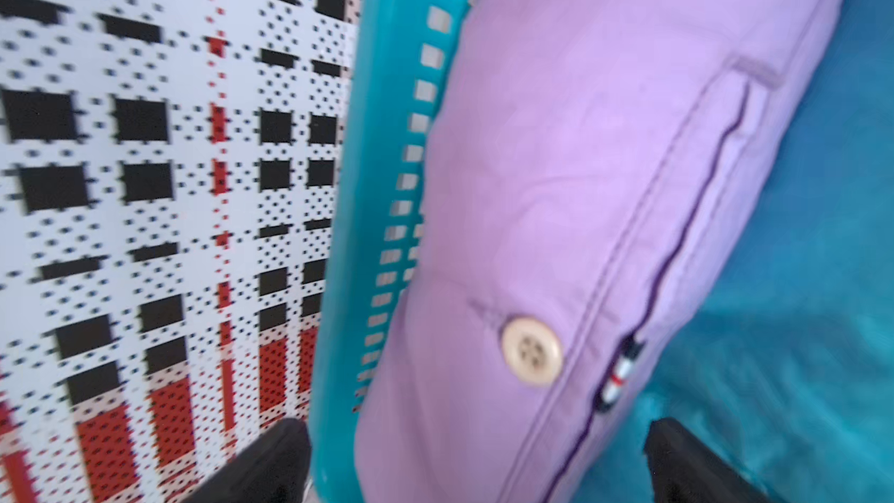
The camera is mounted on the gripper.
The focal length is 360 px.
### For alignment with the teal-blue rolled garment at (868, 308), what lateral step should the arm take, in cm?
8.2 centimetres right.

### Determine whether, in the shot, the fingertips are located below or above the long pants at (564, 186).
Below.

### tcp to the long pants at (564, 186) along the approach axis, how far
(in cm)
1.6 centimetres.

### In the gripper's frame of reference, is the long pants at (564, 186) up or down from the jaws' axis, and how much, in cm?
6.0 centimetres up.

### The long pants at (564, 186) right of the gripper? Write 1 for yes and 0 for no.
1

